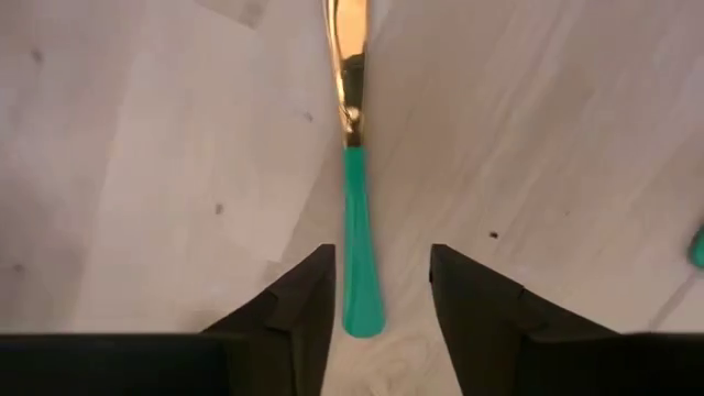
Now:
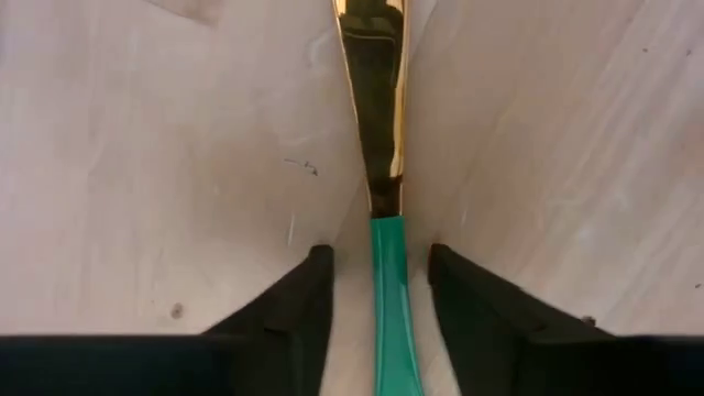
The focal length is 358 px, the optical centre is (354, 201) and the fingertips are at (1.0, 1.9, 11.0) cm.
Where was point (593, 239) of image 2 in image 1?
[492, 177]
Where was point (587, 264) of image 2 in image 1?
[488, 195]
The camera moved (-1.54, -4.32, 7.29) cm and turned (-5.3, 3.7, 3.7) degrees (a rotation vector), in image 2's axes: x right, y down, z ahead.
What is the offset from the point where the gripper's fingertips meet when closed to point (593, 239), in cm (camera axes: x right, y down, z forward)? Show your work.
In image 1: (492, 177)
Lens distortion: small
With the camera's turn undone = (492, 177) rotated by (5.3, -3.7, -3.7) degrees = (465, 136)
Parallax in x = 465 - 593 = -128 px
Pixels from centre = 465 - 354 = 111 px
Depth = (focal length * move right - pixels from centre * move ahead) / parallax = (358 * (-1.54) - 111 * 7.29) / (-128) = (-551.32 - 809.19) / (-128) = -1360.51 / (-128) = 10.6 cm
Right of the camera = (x - centre x) * depth / focal length = (593 - 354) * 10.6 / 358 = 7.1 cm
Down from the camera = (y - centre y) * depth / focal length = (239 - 201) * 10.6 / 358 = 1.1 cm
From the fingertips = (right, down, depth) - fingertips = (7.1, 1.1, 10.6) - (1.0, 1.9, 11.0) = (6.1, -0.8, -0.4) cm
Between the fingers? no
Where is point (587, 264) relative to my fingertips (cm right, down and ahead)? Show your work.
In image 1: (488, 195)
Lens distortion: small
With the camera's turn undone = (488, 195) rotated by (5.3, -3.7, -3.7) degrees = (461, 154)
Parallax in x = 461 - 587 = -126 px
Pixels from centre = 461 - 354 = 107 px
Depth = (focal length * move right - pixels from centre * move ahead) / parallax = (358 * (-1.54) - 107 * 7.29) / (-126) = (-551.32 - 780.03) / (-126) = -1331.35 / (-126) = 10.6 cm
Right of the camera = (x - centre x) * depth / focal length = (587 - 354) * 10.6 / 358 = 6.9 cm
Down from the camera = (y - centre y) * depth / focal length = (264 - 201) * 10.6 / 358 = 1.9 cm
From the fingertips = (right, down, depth) - fingertips = (6.9, 1.9, 10.6) - (1.0, 1.9, 11.0) = (5.9, 0.0, -0.4) cm
Between the fingers? no
